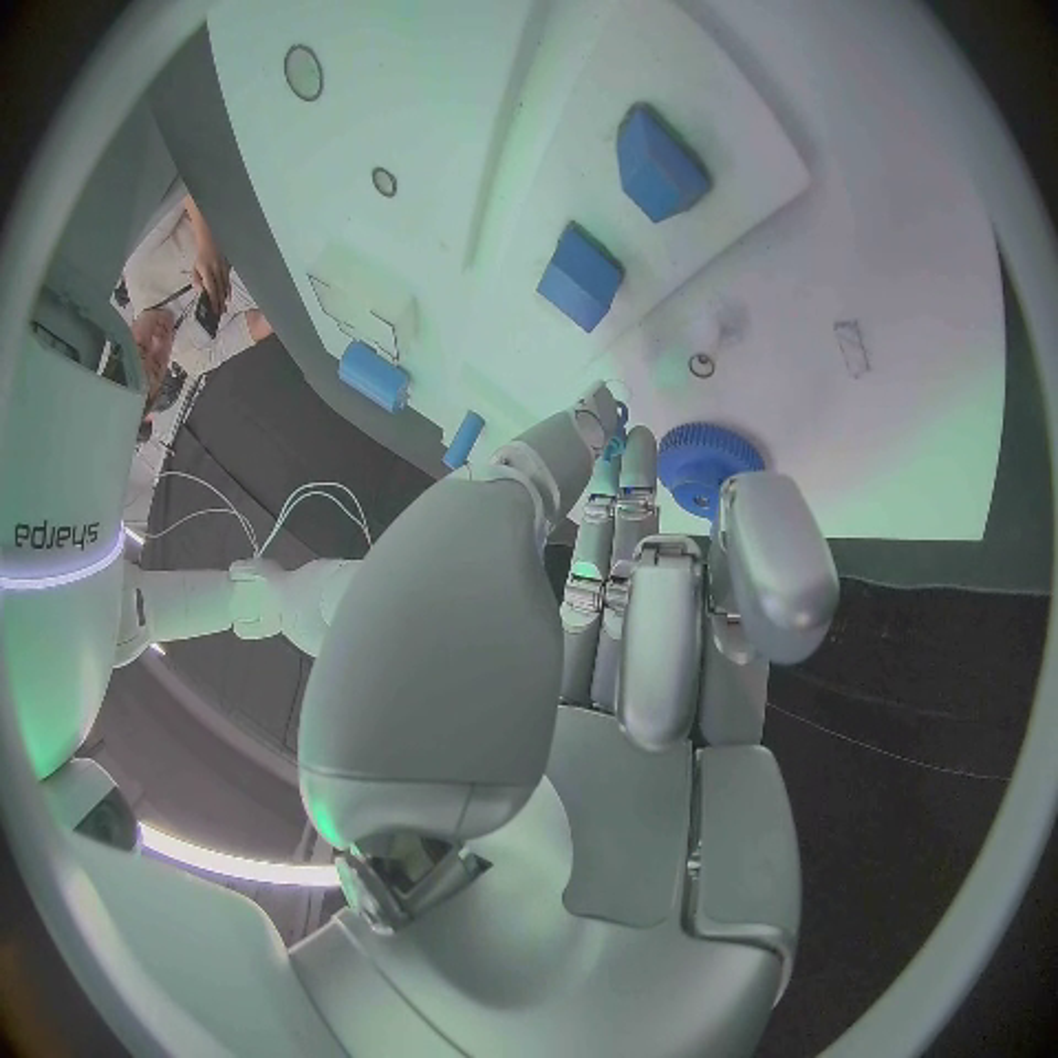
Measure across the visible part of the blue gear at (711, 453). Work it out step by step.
Physical span ≈ 3.9 cm
Edge pixels: (672, 495), (734, 430)
Span in the image = sqrt((734 - 672)^2 + (495 - 430)^2) = 90 px
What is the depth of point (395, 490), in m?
1.29
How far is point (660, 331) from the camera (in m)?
0.09
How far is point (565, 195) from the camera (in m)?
0.07
